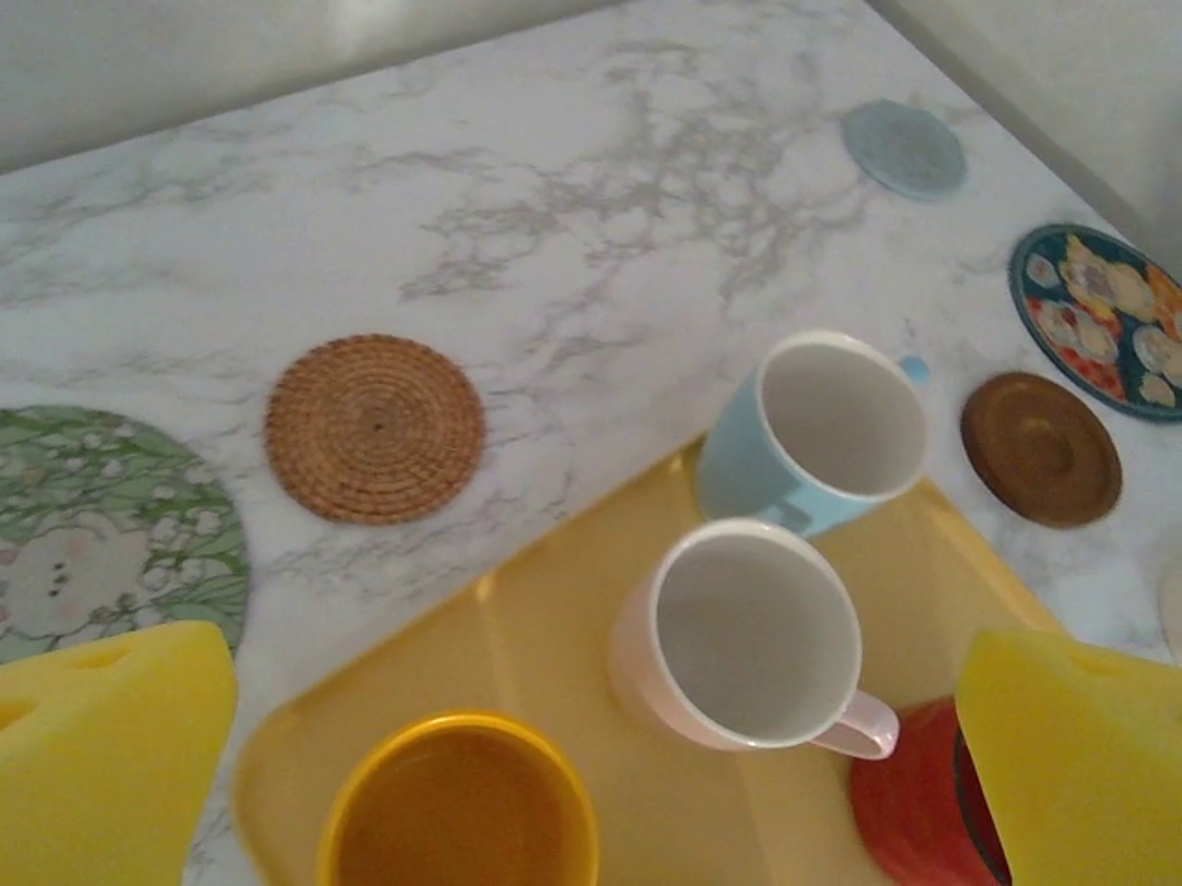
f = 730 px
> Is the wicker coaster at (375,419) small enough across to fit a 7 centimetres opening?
Nope
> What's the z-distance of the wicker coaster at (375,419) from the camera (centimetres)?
I'd estimate 36.5 centimetres.
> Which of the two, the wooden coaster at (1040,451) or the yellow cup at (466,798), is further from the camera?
The wooden coaster is further away.
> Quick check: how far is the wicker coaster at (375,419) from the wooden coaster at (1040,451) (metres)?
Best guess: 0.409 metres.
